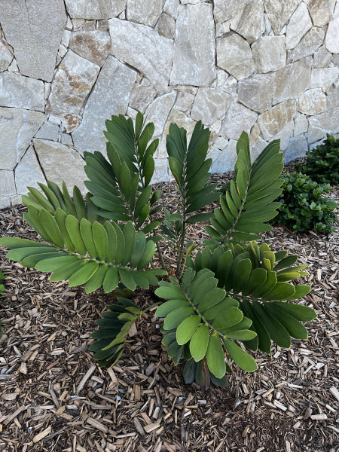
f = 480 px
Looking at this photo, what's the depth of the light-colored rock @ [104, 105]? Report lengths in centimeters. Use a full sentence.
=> The z-distance from the camera to the light-colored rock @ [104, 105] is 206.3 centimeters.
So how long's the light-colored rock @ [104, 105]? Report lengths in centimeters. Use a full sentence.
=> The physical length of the light-colored rock @ [104, 105] comes to roughly 42.0 centimeters.
